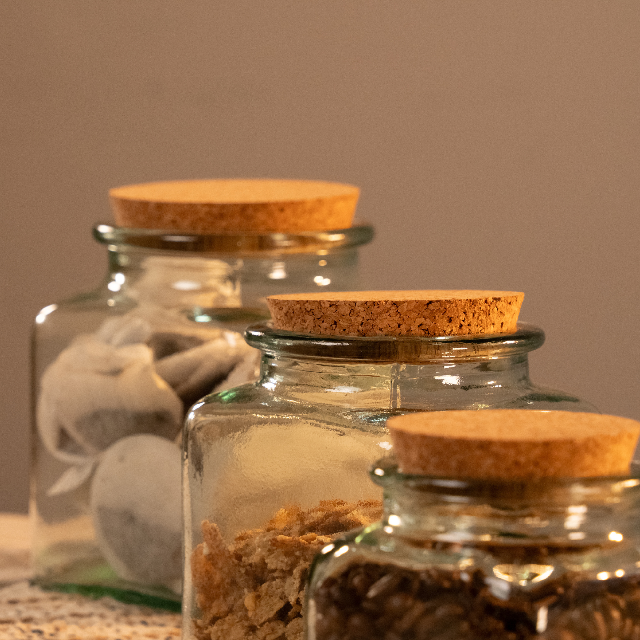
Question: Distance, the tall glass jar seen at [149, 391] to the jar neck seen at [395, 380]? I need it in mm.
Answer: 179

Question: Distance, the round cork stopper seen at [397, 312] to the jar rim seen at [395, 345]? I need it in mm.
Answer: 12

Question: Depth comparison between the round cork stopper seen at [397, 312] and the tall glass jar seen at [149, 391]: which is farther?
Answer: tall glass jar

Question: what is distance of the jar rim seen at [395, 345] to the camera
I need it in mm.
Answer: 513

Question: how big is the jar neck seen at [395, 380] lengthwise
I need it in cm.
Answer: 9

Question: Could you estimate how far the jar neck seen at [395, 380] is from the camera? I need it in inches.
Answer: 21

